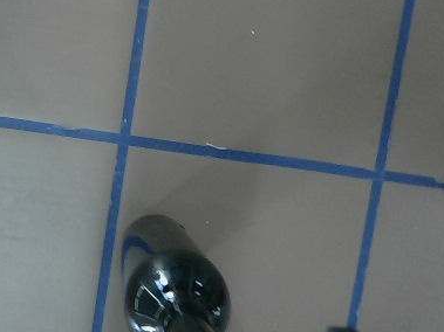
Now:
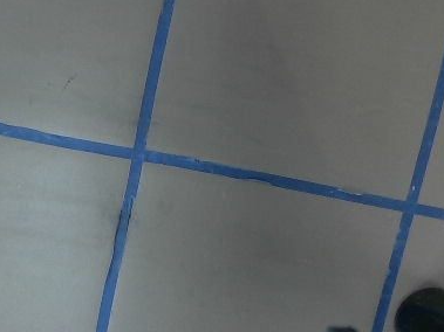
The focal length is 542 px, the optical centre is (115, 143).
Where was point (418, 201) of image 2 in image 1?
[131, 133]
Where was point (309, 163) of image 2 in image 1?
[25, 102]
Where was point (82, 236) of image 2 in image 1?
out of view
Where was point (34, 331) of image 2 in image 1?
out of view
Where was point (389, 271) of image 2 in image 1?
[112, 201]
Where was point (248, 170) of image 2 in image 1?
out of view
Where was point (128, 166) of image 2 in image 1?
out of view
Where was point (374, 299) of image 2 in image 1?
[100, 229]
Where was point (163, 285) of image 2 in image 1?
out of view
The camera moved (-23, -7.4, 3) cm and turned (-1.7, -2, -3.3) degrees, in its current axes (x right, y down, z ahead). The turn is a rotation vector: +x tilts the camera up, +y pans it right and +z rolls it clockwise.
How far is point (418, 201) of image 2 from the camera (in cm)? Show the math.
Match in image 1: (131, 133)
Lens distortion: small
Corrected for the turn = (131, 133) rotated by (1.7, 2, 3.3) degrees = (151, 118)
Shift in x = 151 − 418 = -267 px
Pixels from centre = 151 − 115 = 36 px
Depth = (focal length × move right − pixels from centre × move ahead) ÷ shift = (542 × (-23) − 36 × 3) ÷ (-267) = (-12466 − 108) ÷ (-267) = -12574 ÷ (-267) = 47.1 cm
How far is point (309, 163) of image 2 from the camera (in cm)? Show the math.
Match in image 1: (25, 102)
Lens distortion: small
Corrected for the turn = (25, 102) rotated by (1.7, 2, 3.3) degrees = (47, 81)
Shift in x = 47 − 309 = -262 px
Pixels from centre = 47 − 115 = -68 px
Depth = (focal length × move right − pixels from centre × move ahead) ÷ shift = (542 × (-23) − (-68) × 3) ÷ (-262) = (-12466 − (-204)) ÷ (-262) = -12262 ÷ (-262) = 46.8 cm
